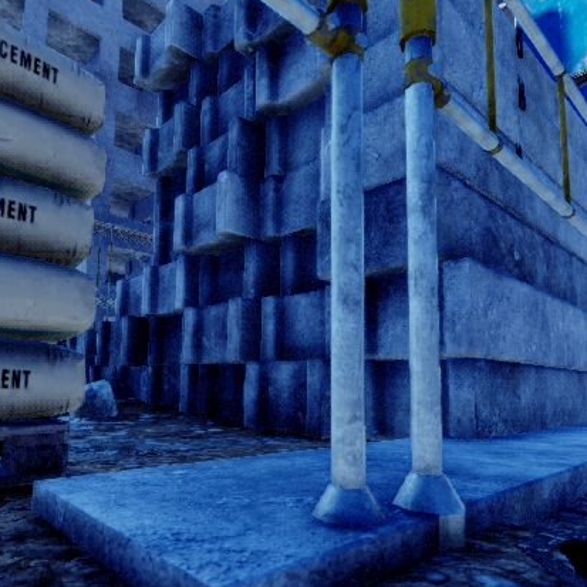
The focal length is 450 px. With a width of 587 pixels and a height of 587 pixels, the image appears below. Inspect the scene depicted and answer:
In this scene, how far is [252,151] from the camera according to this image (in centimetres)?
293

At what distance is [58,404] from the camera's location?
1094 millimetres

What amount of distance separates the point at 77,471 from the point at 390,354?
4.50 feet

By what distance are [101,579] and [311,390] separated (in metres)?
1.73

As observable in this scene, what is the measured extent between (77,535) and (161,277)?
290cm

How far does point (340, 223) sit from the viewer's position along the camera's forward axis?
0.76 metres

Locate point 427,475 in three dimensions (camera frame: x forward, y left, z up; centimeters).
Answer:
(76, -22, -31)

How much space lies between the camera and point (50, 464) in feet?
3.41

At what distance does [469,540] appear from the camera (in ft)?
2.48

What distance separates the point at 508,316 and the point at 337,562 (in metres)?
1.78

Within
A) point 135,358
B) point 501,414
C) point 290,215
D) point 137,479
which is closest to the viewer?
point 137,479

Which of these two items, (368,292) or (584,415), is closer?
(368,292)

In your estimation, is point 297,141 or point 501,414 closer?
point 501,414

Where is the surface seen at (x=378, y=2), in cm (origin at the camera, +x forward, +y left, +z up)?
(252, -42, 148)

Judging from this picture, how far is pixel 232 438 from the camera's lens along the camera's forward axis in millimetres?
1986

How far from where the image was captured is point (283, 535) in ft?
1.91

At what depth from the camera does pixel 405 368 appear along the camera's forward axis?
215cm

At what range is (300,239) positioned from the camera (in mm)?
2754

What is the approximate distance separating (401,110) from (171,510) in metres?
1.93

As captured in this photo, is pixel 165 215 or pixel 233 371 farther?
pixel 165 215

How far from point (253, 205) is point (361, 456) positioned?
7.67ft

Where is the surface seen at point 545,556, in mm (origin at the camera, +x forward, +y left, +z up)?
(692, -376, -399)

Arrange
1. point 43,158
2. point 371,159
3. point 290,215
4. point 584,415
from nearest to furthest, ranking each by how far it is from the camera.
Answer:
point 43,158, point 371,159, point 290,215, point 584,415
